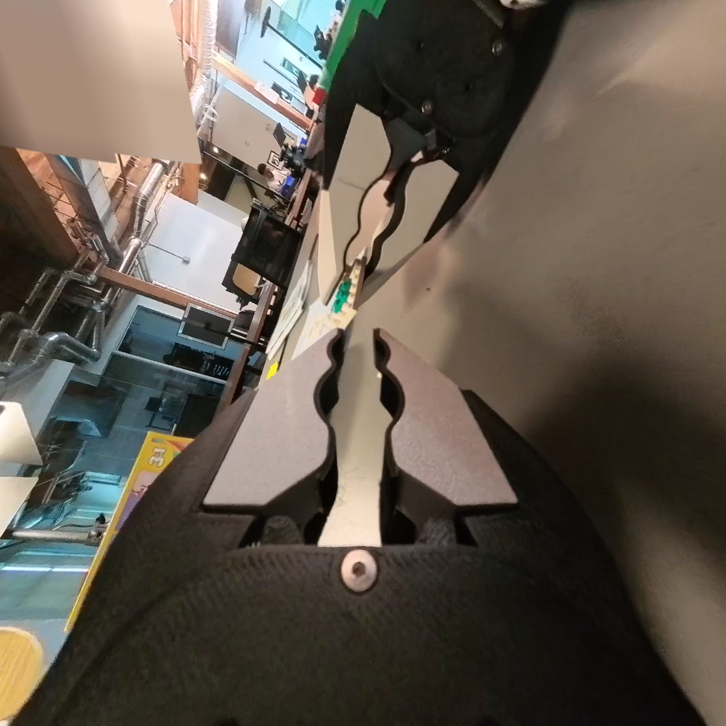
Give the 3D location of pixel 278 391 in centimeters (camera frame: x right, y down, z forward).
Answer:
(-2.6, 0.9, 9.5)

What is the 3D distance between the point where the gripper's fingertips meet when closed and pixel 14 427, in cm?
63.8

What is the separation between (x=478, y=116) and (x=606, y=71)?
5.2cm

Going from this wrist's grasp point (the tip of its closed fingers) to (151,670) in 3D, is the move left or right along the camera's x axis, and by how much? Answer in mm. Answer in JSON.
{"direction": "left", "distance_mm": 28}

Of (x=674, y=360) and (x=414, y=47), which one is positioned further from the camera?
(x=414, y=47)

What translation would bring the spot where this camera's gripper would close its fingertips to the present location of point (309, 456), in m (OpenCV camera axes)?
(-0.013, 0.038, -0.078)

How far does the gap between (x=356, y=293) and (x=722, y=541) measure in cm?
15.0

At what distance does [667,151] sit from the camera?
3.94 inches

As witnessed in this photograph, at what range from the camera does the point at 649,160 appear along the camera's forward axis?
104 mm

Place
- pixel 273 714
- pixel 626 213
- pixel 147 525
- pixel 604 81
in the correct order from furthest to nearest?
pixel 604 81 > pixel 626 213 > pixel 147 525 > pixel 273 714

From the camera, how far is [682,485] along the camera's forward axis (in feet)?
0.24

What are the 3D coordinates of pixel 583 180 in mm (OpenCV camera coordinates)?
(90, -74, 124)

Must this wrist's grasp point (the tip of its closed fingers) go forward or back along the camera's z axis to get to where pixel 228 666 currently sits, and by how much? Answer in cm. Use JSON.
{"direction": "back", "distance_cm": 11.2}

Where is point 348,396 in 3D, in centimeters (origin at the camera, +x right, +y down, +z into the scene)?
(-1.2, 2.8, 25.1)

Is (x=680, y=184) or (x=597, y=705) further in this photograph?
(x=680, y=184)

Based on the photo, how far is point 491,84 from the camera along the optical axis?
152mm

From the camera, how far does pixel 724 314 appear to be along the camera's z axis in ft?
0.25

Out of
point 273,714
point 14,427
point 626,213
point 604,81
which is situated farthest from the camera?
point 14,427

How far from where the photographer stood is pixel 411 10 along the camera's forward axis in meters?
0.14

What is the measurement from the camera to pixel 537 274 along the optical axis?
0.423ft

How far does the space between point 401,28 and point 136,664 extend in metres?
0.22

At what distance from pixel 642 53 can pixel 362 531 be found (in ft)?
0.82

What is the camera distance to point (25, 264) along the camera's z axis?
3846 millimetres

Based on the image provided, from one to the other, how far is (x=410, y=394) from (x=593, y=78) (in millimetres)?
169

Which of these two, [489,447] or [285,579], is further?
[489,447]

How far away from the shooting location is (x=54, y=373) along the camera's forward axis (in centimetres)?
392.1

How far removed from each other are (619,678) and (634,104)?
0.17 metres
